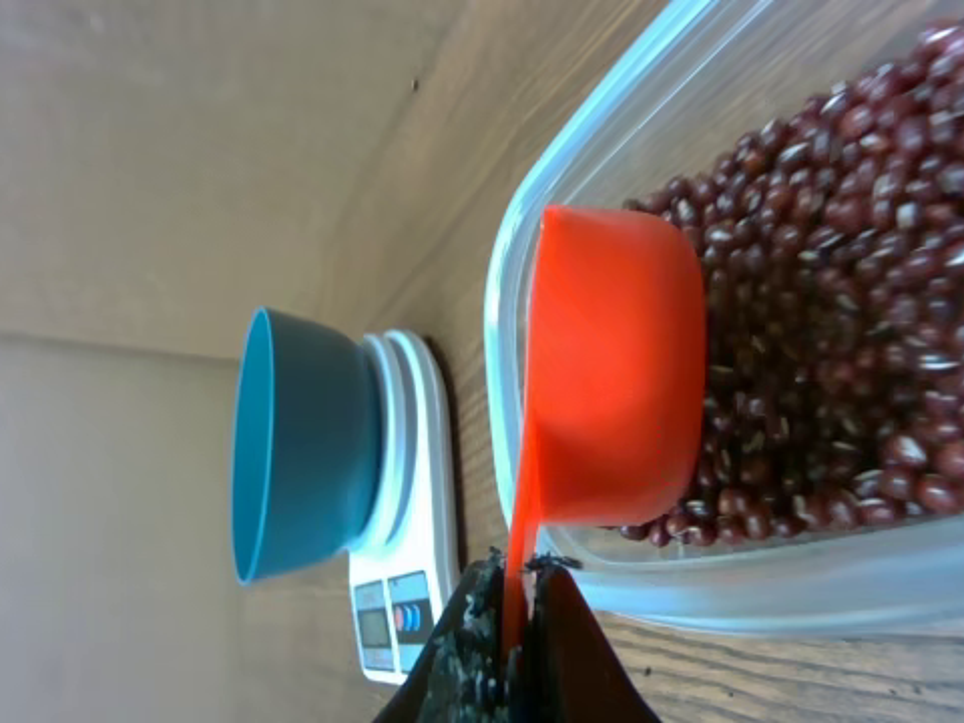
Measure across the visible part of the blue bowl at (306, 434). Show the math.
Physical span ~ 13.9 cm
Opposite edges: (300, 566), (313, 323)
Span in pixels = sqrt((313 - 300)**2 + (566 - 323)**2) = 243 px
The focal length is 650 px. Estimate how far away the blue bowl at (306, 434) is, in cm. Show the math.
Distance from the camera = focal length * physical span / span in pixels = 650 * 13.9 / 243 = 37.2 cm
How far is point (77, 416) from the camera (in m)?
1.017
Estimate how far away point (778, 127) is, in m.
0.148
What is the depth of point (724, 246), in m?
0.160
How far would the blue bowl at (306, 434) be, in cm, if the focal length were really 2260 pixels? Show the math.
Distance from the camera = focal length * physical span / span in pixels = 2260 * 13.9 / 243 = 129.3 cm
